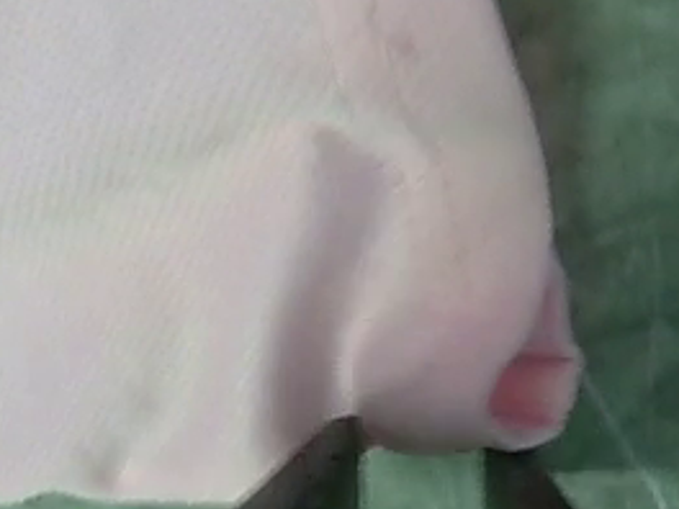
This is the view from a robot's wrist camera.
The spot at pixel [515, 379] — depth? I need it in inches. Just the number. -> 5.0
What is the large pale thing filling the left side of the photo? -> a piece of cloth
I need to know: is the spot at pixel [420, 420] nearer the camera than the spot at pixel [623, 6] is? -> no
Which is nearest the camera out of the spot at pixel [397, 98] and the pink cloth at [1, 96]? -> spot at pixel [397, 98]
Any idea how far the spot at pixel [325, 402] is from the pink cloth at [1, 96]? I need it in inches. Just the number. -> 2.3
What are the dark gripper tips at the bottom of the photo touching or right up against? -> They are at the bottom edge of the pale pink fabric, near its folded corner.
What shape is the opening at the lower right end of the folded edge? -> roughly rectangular
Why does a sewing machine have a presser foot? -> It holds the fabric flat against the feed dogs so it moves evenly while being stitched.
